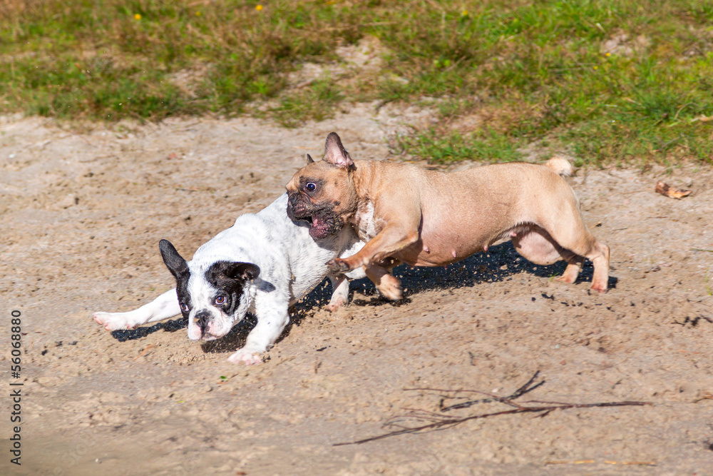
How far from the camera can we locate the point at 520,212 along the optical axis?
5.22 meters

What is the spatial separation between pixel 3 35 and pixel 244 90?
5.01 m

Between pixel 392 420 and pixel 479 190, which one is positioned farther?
pixel 479 190

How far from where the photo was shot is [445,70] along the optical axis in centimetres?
937

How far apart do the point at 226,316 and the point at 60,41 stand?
27.6ft

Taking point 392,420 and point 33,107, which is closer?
point 392,420

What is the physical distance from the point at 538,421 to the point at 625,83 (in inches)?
235

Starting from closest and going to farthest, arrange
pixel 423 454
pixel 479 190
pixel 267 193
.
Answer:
pixel 423 454 < pixel 479 190 < pixel 267 193

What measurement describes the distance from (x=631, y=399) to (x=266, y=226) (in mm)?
2782

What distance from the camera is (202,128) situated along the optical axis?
913 cm

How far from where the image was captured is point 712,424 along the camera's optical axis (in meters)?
3.50

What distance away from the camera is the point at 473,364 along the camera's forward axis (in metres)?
4.22

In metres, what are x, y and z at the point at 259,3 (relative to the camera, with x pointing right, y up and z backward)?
(-1.61, 3.90, -11.42)

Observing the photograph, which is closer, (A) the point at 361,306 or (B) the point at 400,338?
(B) the point at 400,338

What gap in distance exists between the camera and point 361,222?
504 cm

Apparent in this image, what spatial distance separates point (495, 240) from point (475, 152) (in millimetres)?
2678

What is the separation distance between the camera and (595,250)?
5324 millimetres

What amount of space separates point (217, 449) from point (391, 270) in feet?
9.08

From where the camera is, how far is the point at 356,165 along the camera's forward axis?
5.05 m

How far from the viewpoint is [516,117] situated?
8.26 m

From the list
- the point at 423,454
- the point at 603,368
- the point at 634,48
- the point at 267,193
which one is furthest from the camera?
the point at 634,48

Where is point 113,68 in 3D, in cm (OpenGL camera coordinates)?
(-354, 248, -998)

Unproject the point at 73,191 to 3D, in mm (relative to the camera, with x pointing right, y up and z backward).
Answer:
(-3276, 536, -7910)
